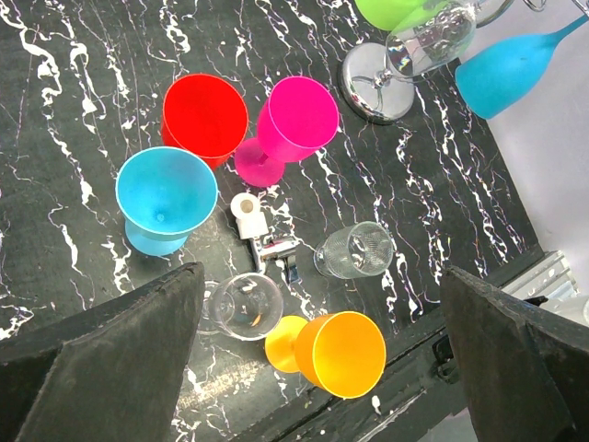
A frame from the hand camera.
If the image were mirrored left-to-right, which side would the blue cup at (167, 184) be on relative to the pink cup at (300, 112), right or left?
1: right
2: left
1
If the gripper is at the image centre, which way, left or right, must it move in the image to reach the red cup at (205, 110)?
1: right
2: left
2
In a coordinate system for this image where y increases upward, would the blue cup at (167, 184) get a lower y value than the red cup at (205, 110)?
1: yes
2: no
1
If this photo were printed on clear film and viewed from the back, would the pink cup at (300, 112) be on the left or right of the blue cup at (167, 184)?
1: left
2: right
1
